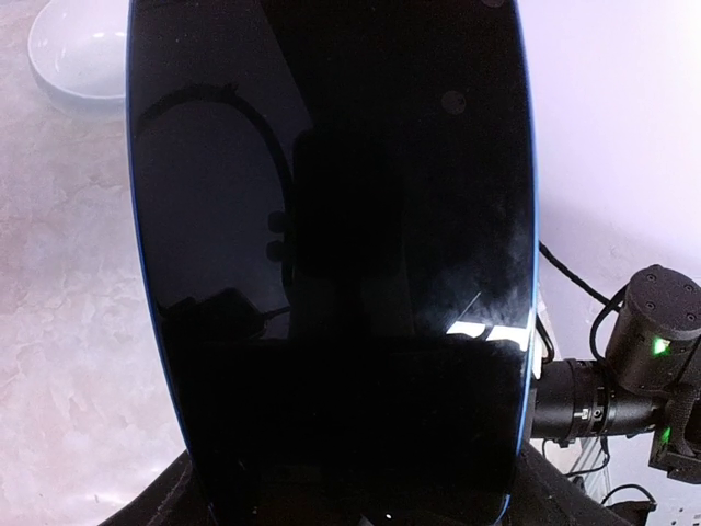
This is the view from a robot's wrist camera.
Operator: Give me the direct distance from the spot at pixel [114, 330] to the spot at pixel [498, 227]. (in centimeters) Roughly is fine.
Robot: 23 cm
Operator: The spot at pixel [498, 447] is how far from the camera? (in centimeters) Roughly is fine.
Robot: 7 cm
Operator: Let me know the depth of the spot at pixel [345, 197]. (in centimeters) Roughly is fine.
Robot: 6 cm
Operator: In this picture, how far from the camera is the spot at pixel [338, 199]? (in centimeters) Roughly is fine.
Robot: 6 cm
